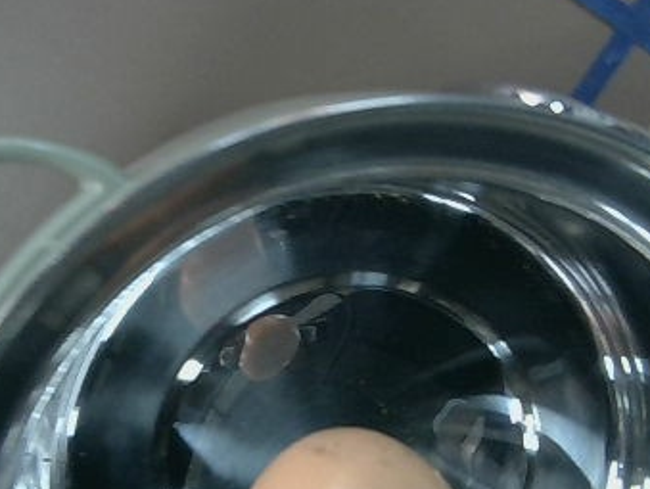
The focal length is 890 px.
> I'd like to know which is nearer the camera: the point at (618, 43) or the point at (33, 411). Reply in plain English.
The closer one is the point at (33, 411).
> I'd like to know which is nearer the camera: the point at (499, 68) or the point at (156, 219). Reply in plain English.
The closer one is the point at (156, 219).
> I'd like to know which is nearer the camera: the point at (89, 413) or the point at (378, 468). Reply in plain English.
The closer one is the point at (378, 468).
> is the camera less than 10 inches away from the point at (593, 37)
no
> How distant is the point at (33, 411) from the point at (499, 68), in inches? Reply in plain English.
Estimated: 8.7 inches.
